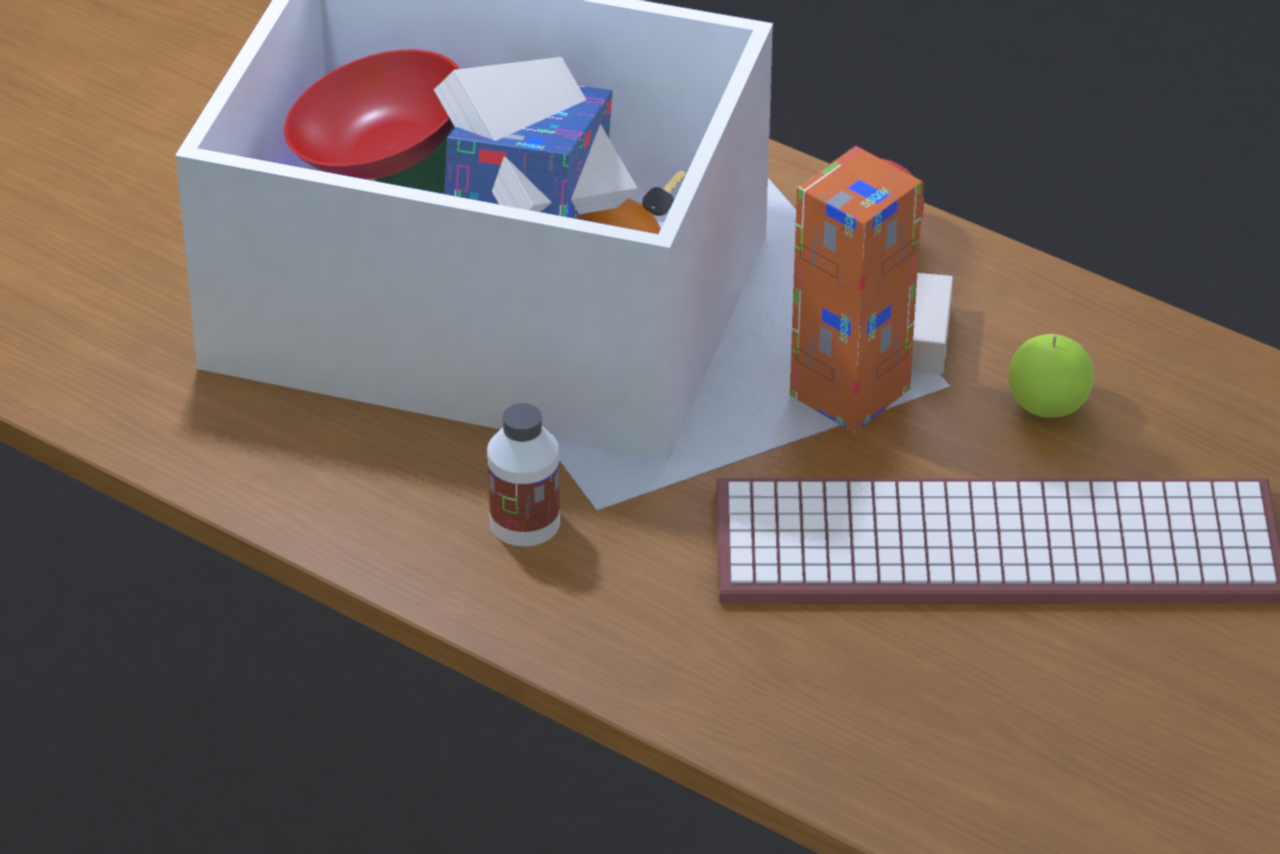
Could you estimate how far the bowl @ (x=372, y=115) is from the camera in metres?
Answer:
About 3.18m
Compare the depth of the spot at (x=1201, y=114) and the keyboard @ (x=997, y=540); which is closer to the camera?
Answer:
The keyboard @ (x=997, y=540)
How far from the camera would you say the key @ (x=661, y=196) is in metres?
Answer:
About 3.20m
